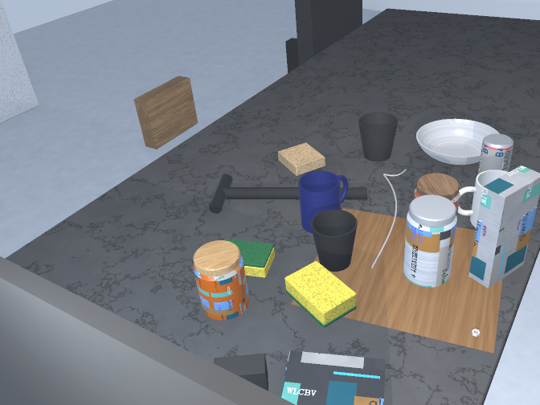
Going straight from the bowl at (x=454, y=140) to the sponge at (x=321, y=293) covers 24.0 inches.
The z-distance from the camera to the bowl at (x=454, y=140) is 48.3 inches.
The range from the camera to the sponge at (x=321, y=293) is 32.2 inches.
Of the pair the cup at (x=378, y=138) and the box at (x=505, y=225), the one farther out is the cup.
The camera is separated from the point at (x=476, y=159) by 43.1 inches.
The z-distance from the camera to the point at (x=483, y=246) is 31.9 inches.
The point at (x=401, y=69) lies at roughly 64.5 inches from the camera.
